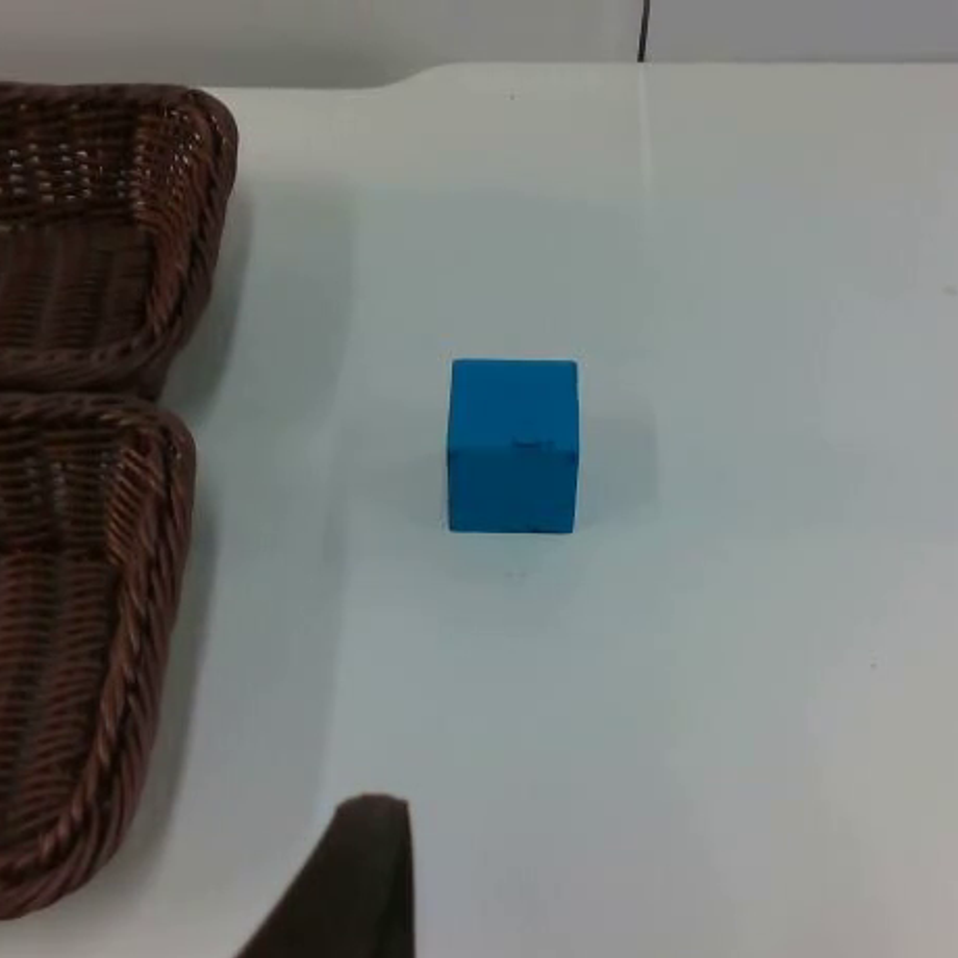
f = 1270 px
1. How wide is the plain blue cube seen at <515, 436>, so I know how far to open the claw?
approximately 4.7 centimeters
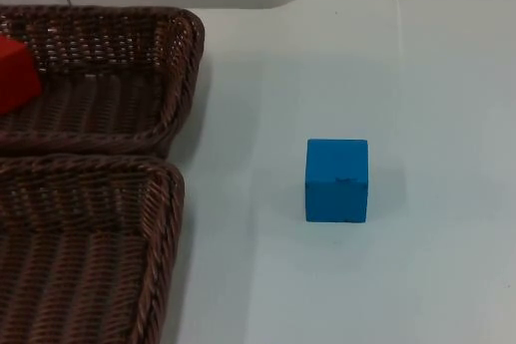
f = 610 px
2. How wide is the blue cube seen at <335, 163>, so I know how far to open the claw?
approximately 4.7 centimeters
